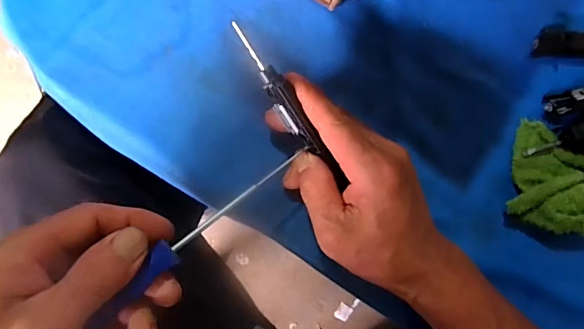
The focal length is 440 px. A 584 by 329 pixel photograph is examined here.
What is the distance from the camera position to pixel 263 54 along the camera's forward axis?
335 mm

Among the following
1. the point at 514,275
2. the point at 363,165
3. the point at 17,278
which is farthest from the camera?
the point at 514,275

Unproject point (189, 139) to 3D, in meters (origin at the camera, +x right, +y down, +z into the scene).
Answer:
(-0.075, -0.018, 0.332)

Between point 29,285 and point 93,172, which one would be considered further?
point 93,172

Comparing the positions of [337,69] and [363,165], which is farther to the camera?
[337,69]

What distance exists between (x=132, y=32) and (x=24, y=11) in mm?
73

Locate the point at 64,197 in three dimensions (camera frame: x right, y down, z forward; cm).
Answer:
(-16.8, 2.5, 34.1)

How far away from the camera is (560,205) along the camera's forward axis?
30.4 centimetres

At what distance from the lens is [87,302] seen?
0.731 feet

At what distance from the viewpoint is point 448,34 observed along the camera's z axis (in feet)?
1.087

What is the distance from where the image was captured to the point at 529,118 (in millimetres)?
330

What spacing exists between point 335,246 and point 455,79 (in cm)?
16.5

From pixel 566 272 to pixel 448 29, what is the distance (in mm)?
217

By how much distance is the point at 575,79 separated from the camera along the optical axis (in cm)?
33.7

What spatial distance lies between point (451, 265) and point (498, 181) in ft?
0.328

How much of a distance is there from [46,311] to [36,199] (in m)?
0.145

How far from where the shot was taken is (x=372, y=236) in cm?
26.0

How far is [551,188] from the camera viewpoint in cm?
30.7

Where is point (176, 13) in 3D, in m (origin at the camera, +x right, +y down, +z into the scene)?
(-0.084, -0.111, 0.330)

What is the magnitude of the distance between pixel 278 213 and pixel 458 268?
0.435ft

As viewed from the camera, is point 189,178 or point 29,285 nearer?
point 29,285

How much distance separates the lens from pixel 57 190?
0.338m

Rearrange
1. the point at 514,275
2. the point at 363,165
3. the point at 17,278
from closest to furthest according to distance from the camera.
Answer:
the point at 17,278
the point at 363,165
the point at 514,275
